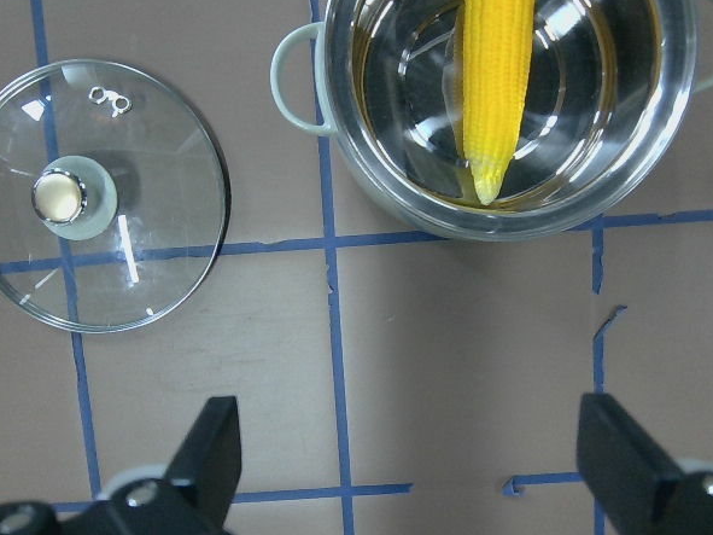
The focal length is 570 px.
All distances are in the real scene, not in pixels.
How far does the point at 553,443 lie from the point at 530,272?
6.39 inches

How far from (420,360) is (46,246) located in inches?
14.00

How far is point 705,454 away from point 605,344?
0.144 meters

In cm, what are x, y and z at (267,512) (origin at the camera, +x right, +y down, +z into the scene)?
(-8.5, 23.3, 53.6)

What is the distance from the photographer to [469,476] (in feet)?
1.722

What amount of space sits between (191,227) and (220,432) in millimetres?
408

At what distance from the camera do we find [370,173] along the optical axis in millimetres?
383

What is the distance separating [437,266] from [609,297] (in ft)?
0.517

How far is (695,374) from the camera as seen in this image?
0.507 metres

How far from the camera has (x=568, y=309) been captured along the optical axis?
1.657ft

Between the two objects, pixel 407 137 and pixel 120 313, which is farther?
pixel 120 313

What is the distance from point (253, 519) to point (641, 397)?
0.380 meters

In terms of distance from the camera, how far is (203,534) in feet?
0.270

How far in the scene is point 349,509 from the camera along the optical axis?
0.532 meters

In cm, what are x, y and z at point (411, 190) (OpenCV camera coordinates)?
(3.8, -5.3, 38.5)

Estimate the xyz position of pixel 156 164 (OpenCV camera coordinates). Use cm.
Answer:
(-17.8, -9.1, 50.6)

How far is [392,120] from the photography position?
1.466 ft

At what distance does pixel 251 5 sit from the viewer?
48.8cm

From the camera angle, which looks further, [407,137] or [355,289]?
[355,289]

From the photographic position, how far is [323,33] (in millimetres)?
373

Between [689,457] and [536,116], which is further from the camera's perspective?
[689,457]
